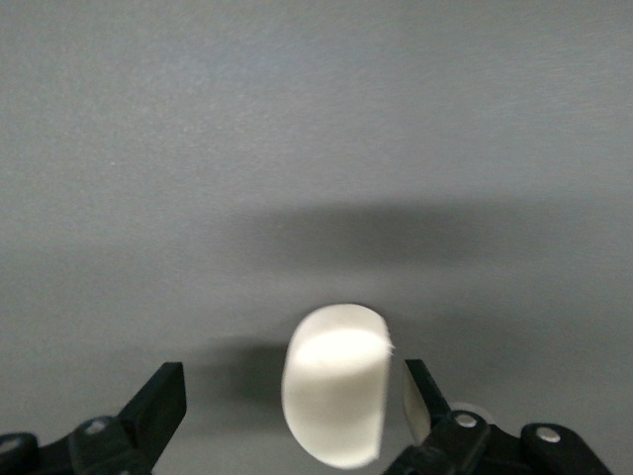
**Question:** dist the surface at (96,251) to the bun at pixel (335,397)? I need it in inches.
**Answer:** Roughly 4.8 in in a straight line.

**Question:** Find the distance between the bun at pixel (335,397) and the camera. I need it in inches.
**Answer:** It's about 6.1 in away.

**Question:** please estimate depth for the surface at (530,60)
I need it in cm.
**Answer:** 15.8 cm, roughly.

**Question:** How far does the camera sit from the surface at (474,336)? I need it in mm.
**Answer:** 180 mm.

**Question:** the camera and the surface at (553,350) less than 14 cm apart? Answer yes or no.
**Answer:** No.

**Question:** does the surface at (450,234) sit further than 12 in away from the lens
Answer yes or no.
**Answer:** No.

